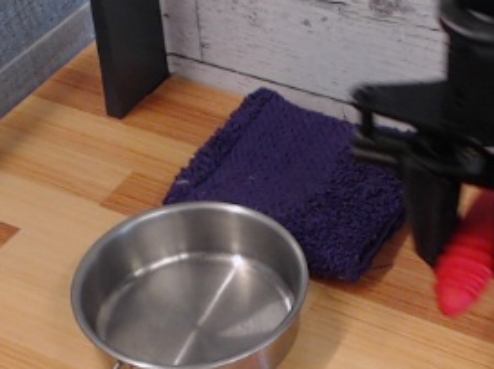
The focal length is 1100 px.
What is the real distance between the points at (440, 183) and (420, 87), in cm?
3.6
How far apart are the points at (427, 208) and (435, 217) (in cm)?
0.5
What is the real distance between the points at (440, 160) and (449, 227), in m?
0.044
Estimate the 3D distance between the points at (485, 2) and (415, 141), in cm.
6.8
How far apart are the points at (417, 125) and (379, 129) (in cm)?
1.8
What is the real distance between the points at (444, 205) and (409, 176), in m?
0.024
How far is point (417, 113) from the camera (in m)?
0.390
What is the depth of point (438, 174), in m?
0.397
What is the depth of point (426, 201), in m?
0.406
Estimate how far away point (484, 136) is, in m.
0.379
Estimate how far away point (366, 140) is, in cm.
41.0
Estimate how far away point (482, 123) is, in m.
0.377
